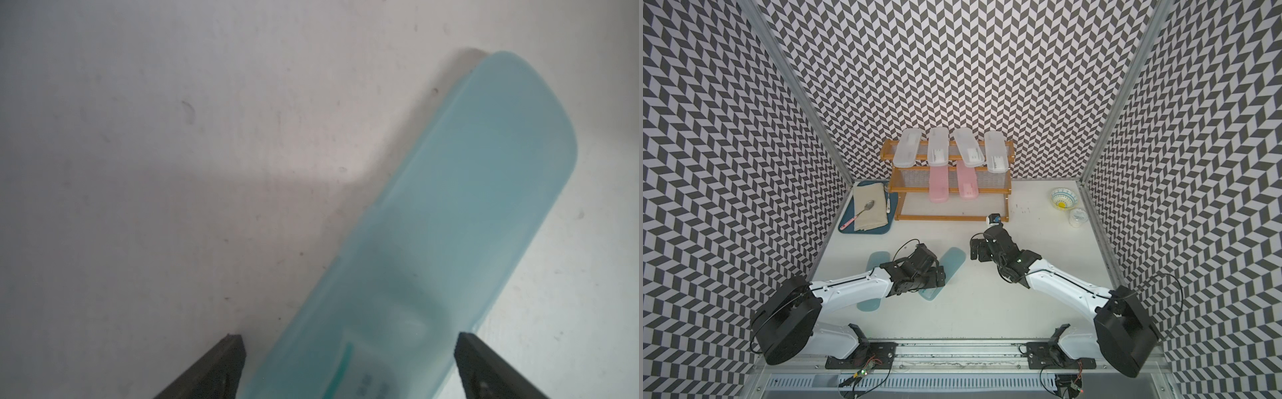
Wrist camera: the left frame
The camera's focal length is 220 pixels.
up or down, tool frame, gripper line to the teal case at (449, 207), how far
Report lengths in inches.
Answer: To line the gripper up with the teal case at (449, 207) in its own frame, it must move 1.4 inches up.
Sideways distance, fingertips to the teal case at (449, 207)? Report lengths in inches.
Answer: Measured sideways from the fingers, the position of the teal case at (449, 207) is 2.3 inches to the right.
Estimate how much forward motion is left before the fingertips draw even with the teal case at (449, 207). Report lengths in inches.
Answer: The forward offset of the teal case at (449, 207) from the gripper's fingertips along the gripper's axis is 1.8 inches.
